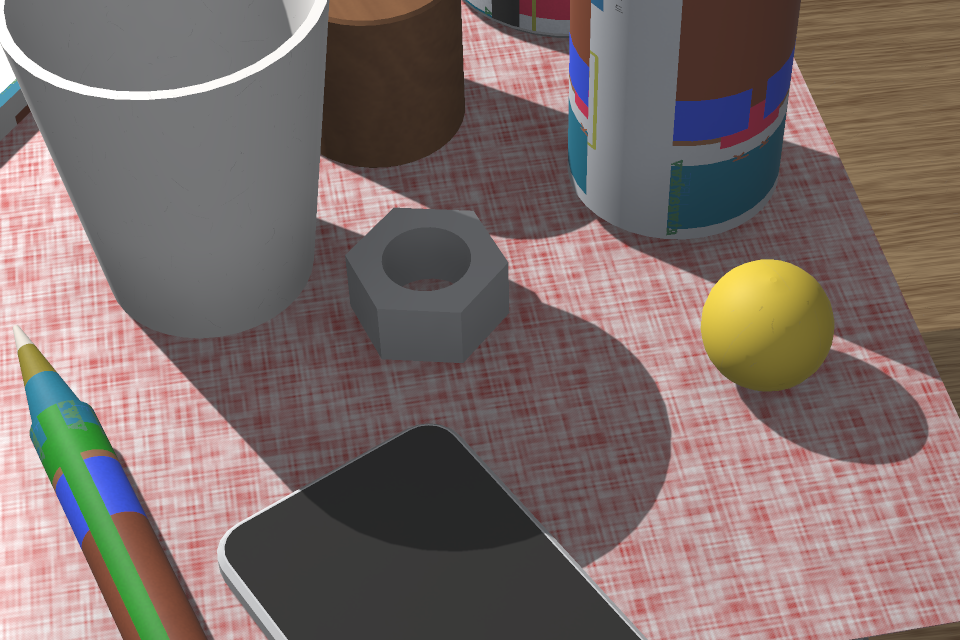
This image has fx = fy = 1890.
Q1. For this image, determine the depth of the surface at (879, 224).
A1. around 156.4 centimeters

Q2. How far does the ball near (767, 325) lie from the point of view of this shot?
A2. around 47.7 centimeters

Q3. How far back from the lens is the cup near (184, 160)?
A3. around 45.9 centimeters

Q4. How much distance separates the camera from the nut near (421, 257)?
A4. around 52.6 centimeters

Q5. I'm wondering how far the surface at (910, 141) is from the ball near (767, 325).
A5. around 120.2 centimeters

